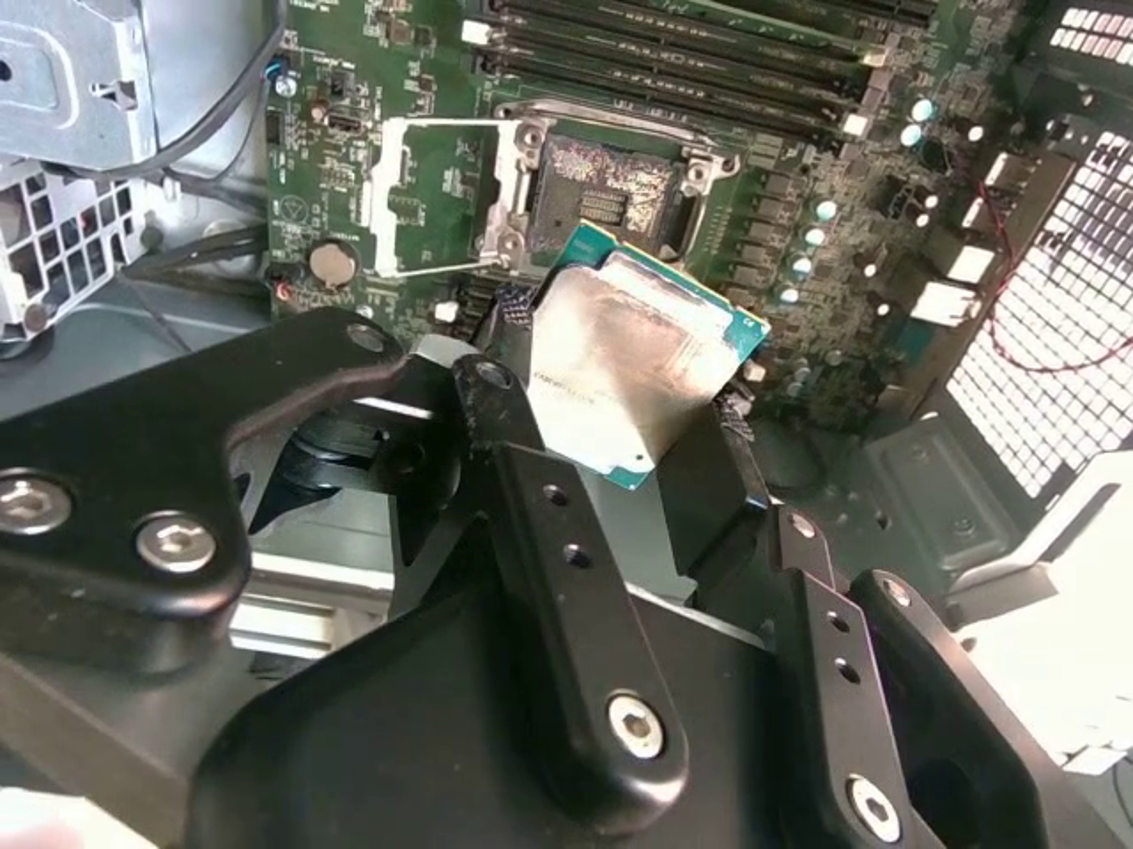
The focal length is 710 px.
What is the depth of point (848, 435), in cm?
35.8
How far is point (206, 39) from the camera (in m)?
0.28
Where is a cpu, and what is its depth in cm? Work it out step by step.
Position in the image: (627, 379)
Edges: (531, 313), (699, 406)
Size in the image = √((699 - 531)² + (406 - 313)²) = 192 px
Physical size ≈ 4.0 cm
Distance = focal length × physical size / size in the image = 710 × 4.0 / 192 = 14.8 cm
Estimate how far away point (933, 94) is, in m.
0.27
